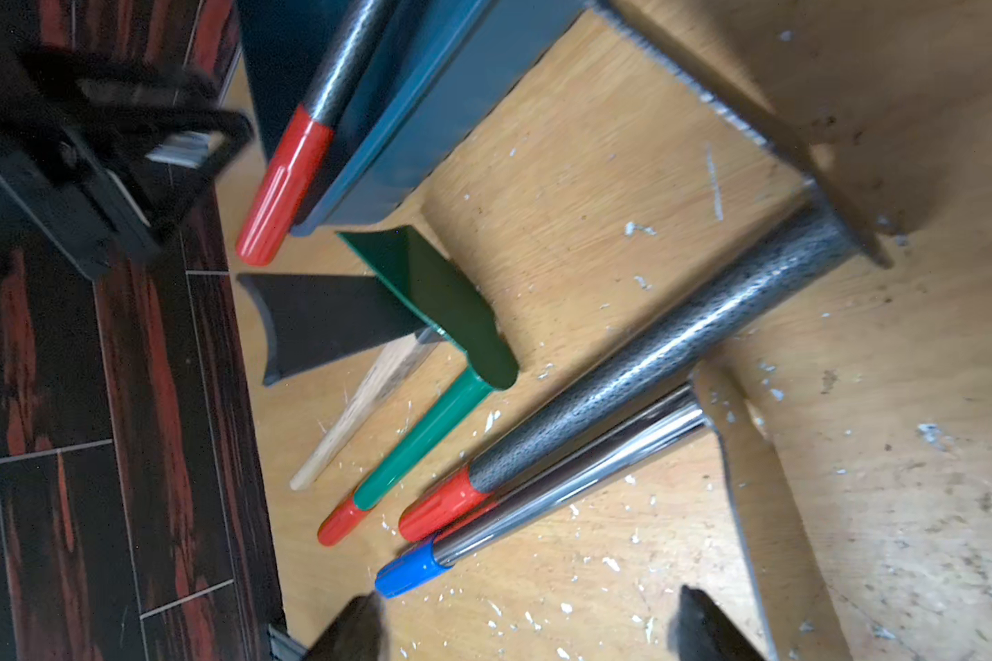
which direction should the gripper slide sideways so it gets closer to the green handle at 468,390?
Left
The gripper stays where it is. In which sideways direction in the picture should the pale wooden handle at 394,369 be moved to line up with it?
Right
